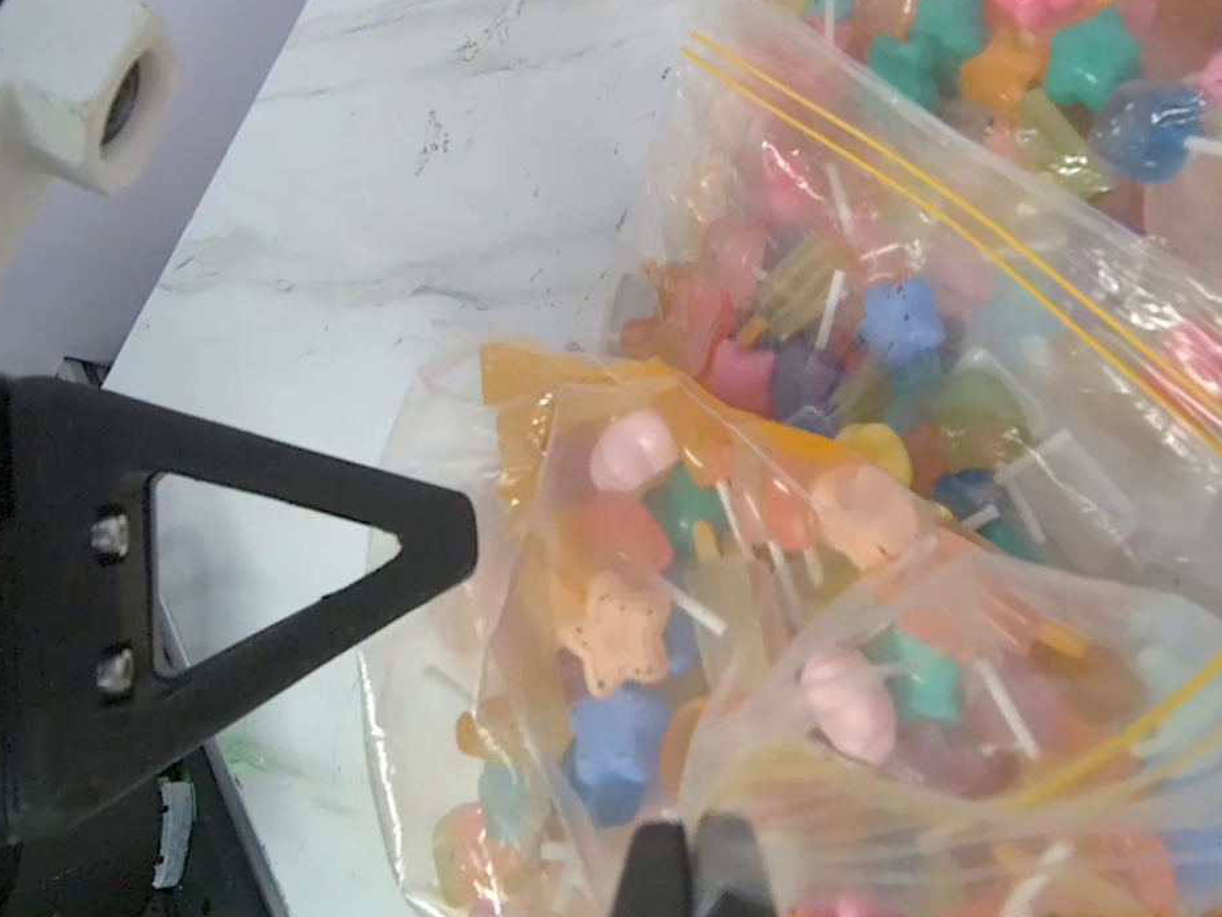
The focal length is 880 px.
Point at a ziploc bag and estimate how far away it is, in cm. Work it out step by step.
Location: (887, 294)
Endpoints: (659, 156), (1212, 502)
Apparent size = √((1212 − 659)² + (502 − 156)²) = 652 px
Actual size ≈ 18.7 cm
Distance = focal length × actual size ÷ apparent size = 880 × 18.7 ÷ 652 = 25.2 cm
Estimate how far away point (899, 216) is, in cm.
23.3
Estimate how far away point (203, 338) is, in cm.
45.8
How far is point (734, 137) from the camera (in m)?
0.272
